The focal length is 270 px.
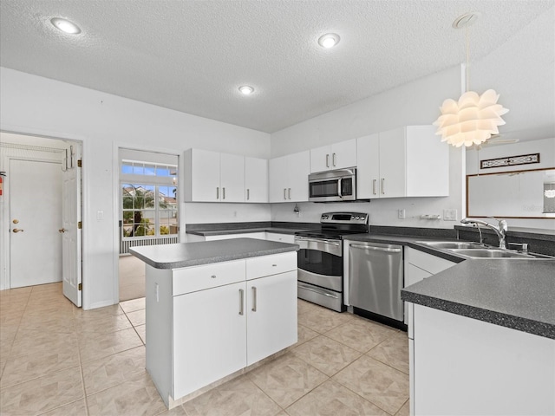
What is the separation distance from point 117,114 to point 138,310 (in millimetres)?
2450

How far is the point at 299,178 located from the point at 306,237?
1.03m

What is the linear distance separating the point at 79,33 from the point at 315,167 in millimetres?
2848

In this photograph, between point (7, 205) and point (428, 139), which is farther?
point (7, 205)

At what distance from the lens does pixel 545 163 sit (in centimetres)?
464

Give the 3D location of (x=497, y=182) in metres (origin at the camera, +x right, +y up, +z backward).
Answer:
(3.90, 0.45, -4.86)

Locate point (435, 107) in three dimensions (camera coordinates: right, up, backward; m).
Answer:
(1.70, 1.08, -2.94)

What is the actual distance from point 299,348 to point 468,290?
5.65 feet

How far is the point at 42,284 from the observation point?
4.25 meters

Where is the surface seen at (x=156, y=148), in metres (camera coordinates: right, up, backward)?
(-1.68, 0.82, -3.80)

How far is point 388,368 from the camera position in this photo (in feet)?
6.64

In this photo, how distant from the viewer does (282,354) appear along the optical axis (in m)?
2.22

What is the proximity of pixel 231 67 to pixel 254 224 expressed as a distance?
2732mm

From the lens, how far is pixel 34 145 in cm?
418

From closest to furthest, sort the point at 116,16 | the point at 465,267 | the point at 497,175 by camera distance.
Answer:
the point at 465,267, the point at 116,16, the point at 497,175

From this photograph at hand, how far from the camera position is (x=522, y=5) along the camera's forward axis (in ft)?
6.37

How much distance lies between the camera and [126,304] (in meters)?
3.44

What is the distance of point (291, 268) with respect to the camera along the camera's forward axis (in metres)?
2.20

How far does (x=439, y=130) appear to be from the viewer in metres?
1.98

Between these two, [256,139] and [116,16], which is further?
[256,139]

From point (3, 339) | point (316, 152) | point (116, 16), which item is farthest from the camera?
point (316, 152)

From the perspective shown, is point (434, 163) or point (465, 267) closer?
point (465, 267)

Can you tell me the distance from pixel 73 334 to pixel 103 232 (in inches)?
47.2
